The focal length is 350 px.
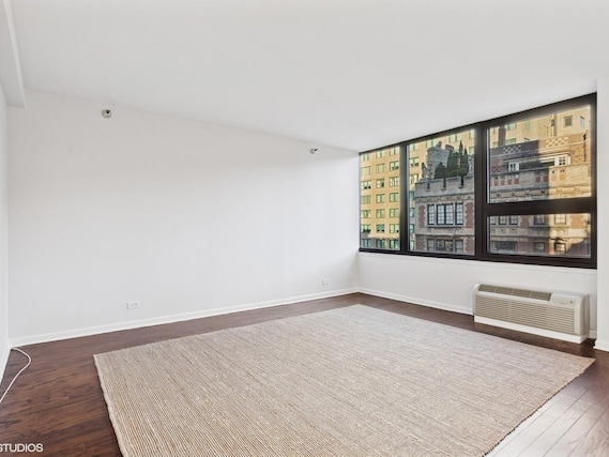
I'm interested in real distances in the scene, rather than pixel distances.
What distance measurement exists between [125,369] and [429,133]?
481 centimetres

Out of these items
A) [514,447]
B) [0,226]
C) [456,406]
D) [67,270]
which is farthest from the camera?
[67,270]

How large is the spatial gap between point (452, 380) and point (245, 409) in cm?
155

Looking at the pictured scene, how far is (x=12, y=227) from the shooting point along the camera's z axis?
338 centimetres

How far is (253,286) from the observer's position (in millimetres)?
5052

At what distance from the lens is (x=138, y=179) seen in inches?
161

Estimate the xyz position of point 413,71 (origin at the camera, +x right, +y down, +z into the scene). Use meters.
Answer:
(0.97, -1.40, 3.13)

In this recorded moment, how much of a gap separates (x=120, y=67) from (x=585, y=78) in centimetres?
426

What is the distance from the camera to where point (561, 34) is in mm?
2551

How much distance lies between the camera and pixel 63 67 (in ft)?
9.90

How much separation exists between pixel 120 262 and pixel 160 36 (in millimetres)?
2544

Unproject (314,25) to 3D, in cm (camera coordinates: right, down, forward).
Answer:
(6, -140, 240)

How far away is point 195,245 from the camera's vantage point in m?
4.53

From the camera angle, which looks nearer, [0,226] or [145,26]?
[145,26]

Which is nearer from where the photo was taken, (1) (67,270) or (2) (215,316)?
(1) (67,270)

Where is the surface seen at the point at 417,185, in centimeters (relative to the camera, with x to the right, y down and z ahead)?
(178, -67, 553)

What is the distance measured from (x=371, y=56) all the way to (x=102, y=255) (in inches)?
136

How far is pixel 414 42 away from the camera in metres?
2.63

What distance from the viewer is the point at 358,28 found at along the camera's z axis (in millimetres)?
2442

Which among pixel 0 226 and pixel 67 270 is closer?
pixel 0 226

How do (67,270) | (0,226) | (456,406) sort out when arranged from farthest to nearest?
1. (67,270)
2. (0,226)
3. (456,406)

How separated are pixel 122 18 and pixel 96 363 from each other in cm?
271

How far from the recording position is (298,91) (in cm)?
357
